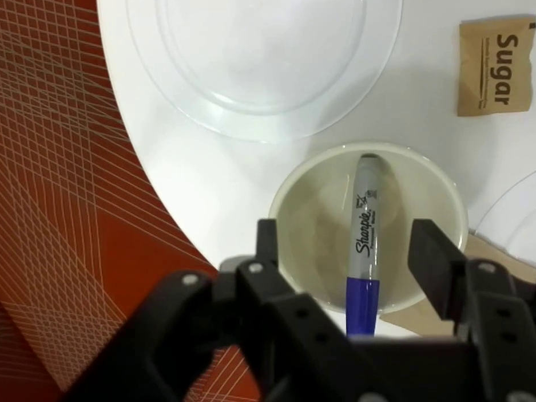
Width of the brown packet at x=495, y=44 please. Tell me briefly. Roughly 0.045 m.
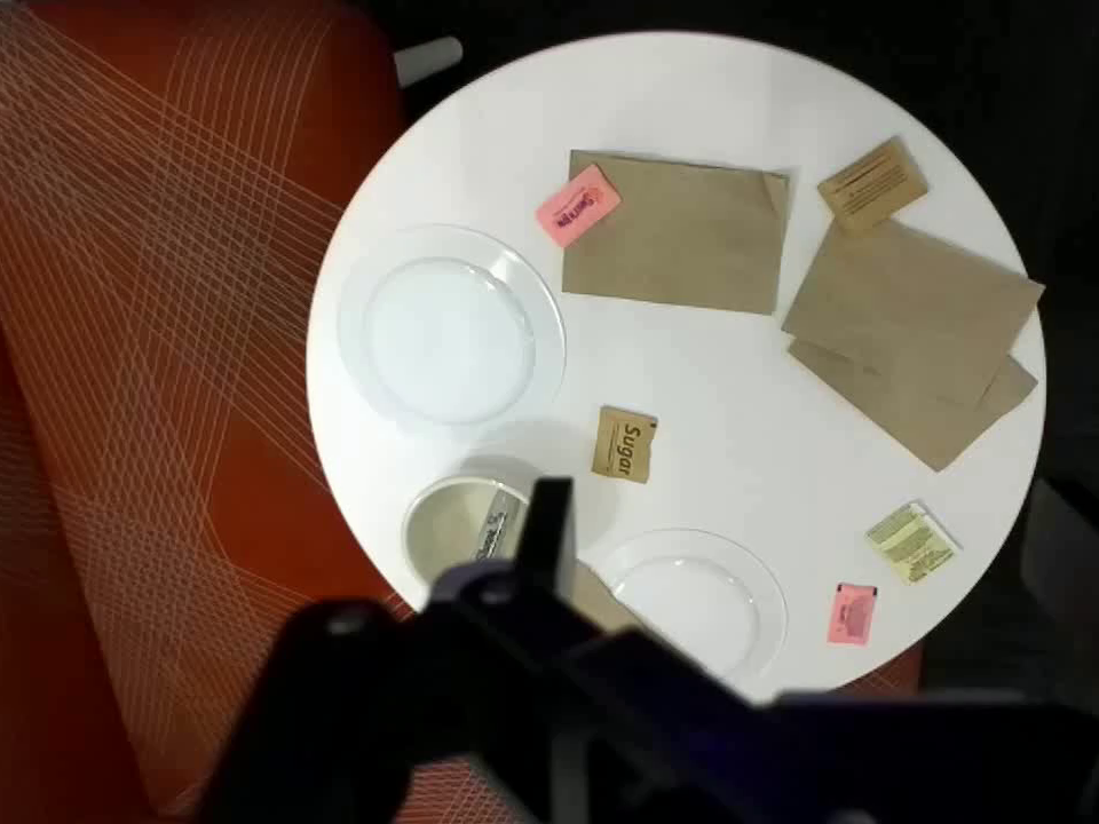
Width of the yellow-green packet at x=911, y=541 please. Tell me briefly. Roughly 0.053 m.
